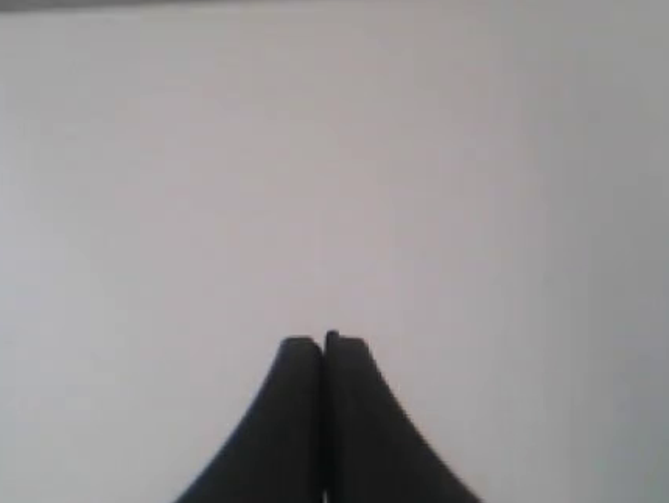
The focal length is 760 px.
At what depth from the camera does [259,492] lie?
7.7 cm

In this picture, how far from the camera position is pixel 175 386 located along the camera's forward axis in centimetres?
42.3

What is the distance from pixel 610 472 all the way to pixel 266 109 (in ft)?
1.153

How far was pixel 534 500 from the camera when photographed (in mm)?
375

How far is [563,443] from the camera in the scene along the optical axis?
0.394m

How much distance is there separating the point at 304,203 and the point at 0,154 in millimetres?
236

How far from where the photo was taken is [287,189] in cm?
52.8

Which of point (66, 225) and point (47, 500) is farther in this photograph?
point (66, 225)

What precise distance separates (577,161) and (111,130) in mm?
345

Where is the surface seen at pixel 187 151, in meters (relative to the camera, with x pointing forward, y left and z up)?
(0.559, 0.109, 0.074)

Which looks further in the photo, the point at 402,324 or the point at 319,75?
the point at 319,75

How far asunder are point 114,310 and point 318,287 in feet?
0.403

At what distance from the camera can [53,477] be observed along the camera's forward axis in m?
0.390

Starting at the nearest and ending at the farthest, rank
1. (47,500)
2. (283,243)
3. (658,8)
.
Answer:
1. (47,500)
2. (283,243)
3. (658,8)

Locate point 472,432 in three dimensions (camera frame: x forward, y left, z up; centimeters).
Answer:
(40.0, -6.9, -9.0)

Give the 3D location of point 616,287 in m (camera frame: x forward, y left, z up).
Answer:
(0.460, -0.165, -0.020)

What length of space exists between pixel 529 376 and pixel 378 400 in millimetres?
342

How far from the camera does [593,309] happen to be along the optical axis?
450 millimetres

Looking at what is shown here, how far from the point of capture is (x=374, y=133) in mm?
566

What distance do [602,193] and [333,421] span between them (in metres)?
0.460

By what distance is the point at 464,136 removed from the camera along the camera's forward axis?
55.9 centimetres

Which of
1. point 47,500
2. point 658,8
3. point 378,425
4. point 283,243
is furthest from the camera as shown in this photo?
point 658,8

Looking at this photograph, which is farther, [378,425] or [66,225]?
[66,225]
